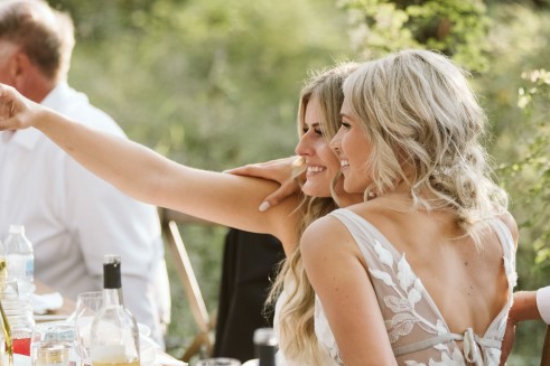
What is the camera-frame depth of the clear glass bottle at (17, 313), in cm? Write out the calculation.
Edges: (11, 280), (29, 355)
True size across the line of sight ≈ 15.3 cm
Size in pixels = √((29 − 11)² + (355 − 280)²) = 77 px
Focal length ≈ 2320 px
Distance from the camera = focal length × true size ÷ size in pixels = 2320 × 15.3 ÷ 77 = 461.0 cm
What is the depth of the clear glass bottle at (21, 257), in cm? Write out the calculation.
Edges: (18, 224), (20, 280)
True size across the line of sight ≈ 11.7 cm
Size in pixels = √((20 − 18)² + (280 − 224)²) = 56 px
Distance from the camera = focal length × true size ÷ size in pixels = 2320 × 11.7 ÷ 56 = 484.7 cm
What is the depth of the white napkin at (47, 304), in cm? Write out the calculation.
Edges: (31, 303), (63, 303)
True size across the line of sight ≈ 6.8 cm
Size in pixels = 63 − 31 = 32 px
Distance from the camera = focal length × true size ÷ size in pixels = 2320 × 6.8 ÷ 32 = 493.0 cm
